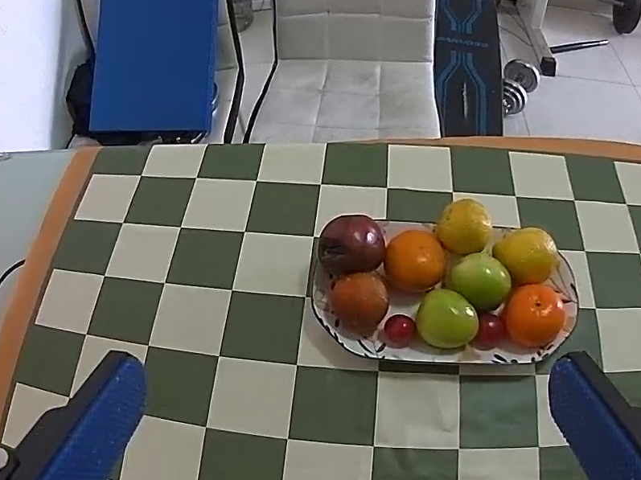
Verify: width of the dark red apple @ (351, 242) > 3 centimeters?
Yep

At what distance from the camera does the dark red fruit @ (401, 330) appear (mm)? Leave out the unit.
457

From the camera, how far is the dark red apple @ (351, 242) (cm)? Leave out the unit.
46.1

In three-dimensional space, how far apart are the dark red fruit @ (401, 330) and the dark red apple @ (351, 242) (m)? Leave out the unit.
0.096

